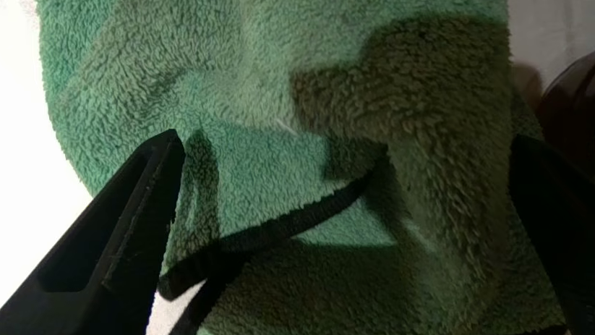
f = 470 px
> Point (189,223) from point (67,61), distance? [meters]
approximately 0.056 meters
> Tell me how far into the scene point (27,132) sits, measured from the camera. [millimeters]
approximately 165 millimeters
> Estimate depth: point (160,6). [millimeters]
approximately 121 millimeters
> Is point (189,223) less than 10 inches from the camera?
yes
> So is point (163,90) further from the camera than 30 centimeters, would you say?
no
